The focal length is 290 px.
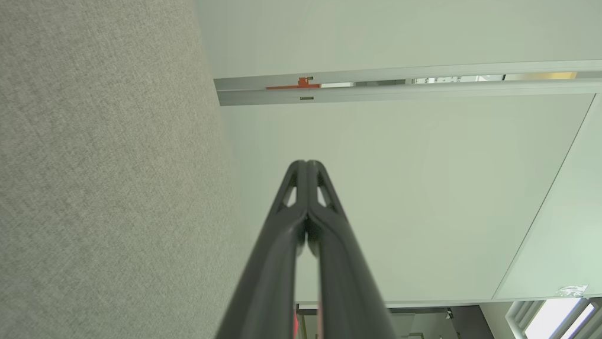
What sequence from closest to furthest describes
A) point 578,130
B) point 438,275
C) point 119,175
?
point 119,175 → point 578,130 → point 438,275

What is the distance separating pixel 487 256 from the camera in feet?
3.50

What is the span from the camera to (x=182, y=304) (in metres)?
0.29

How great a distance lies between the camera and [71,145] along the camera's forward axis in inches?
6.59

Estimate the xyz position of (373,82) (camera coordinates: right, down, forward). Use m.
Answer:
(0.186, -0.221, 0.719)

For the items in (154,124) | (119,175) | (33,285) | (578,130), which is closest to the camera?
(33,285)

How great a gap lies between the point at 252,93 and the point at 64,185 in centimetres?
62.9

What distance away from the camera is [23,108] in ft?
0.46

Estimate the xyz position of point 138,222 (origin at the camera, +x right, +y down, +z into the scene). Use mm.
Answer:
(-129, 42, 229)

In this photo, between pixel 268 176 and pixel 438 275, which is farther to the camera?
pixel 438 275

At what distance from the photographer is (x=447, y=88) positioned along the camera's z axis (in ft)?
2.32

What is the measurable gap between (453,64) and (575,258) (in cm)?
95.7

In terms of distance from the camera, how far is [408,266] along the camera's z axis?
1.13 meters

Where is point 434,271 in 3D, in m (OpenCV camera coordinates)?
(0.522, 0.393, 1.137)

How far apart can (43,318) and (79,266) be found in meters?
0.03

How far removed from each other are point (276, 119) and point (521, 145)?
2.264 feet

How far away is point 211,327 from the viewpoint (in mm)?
359

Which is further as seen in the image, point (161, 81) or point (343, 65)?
point (343, 65)

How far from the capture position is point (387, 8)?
0.61m

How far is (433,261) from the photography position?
110.4 centimetres

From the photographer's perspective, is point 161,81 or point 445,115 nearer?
point 161,81

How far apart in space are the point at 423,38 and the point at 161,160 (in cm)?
63.2

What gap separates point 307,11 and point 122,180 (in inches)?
22.49
